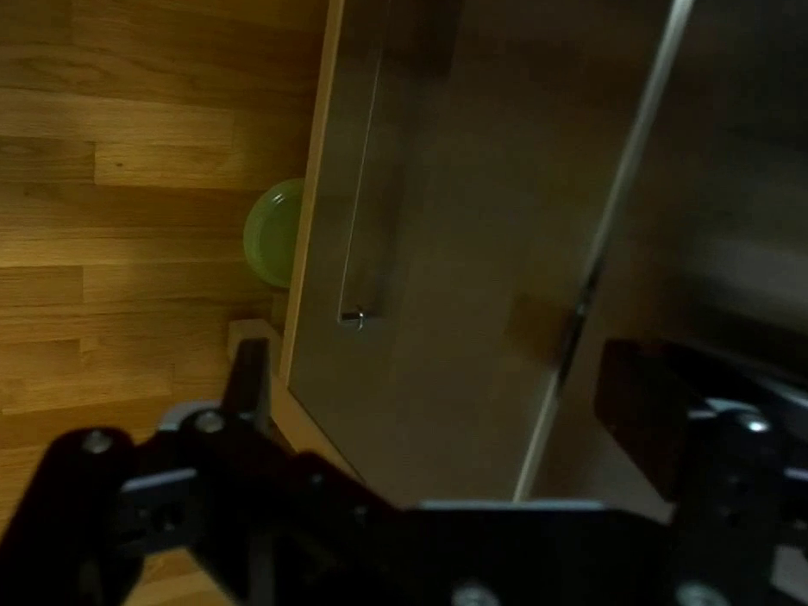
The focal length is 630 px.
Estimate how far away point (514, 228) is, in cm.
45.3
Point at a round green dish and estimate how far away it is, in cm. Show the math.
Pixel: (276, 210)
Endpoints: (264, 280), (276, 184)
Size in the image = √((276 - 264)² + (280 - 184)²) = 97 px
Real size ≈ 15.1 cm
Depth = focal length · real size / size in the image = 630 · 15.1 / 97 = 98.1 cm
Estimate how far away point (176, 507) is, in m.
0.114
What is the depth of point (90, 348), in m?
0.923
